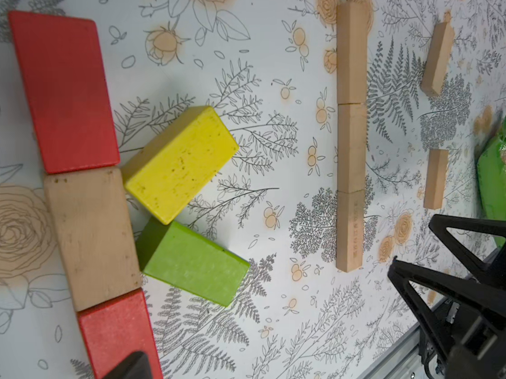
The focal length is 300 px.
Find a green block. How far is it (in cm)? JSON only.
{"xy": [179, 256], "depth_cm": 16.5}
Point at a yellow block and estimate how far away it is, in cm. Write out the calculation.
Pixel: (182, 158)
Edges: (140, 201), (220, 120)
Size in pixels = √((220 − 140)² + (201 − 120)²) = 114 px
Actual size ≈ 5.8 cm
Distance = focal length × actual size / size in pixels = 300 × 5.8 / 114 = 15.3 cm
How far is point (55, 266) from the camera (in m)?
0.154
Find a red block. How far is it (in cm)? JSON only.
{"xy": [56, 42], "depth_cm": 12.1}
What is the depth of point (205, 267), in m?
0.177
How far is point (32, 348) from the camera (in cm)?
15.3
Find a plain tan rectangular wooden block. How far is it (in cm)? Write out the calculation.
Pixel: (86, 198)
Edges: (80, 171), (111, 298)
Size in pixels = √((111 − 80)² + (298 − 171)²) = 131 px
Actual size ≈ 5.8 cm
Distance = focal length × actual size / size in pixels = 300 × 5.8 / 131 = 13.3 cm
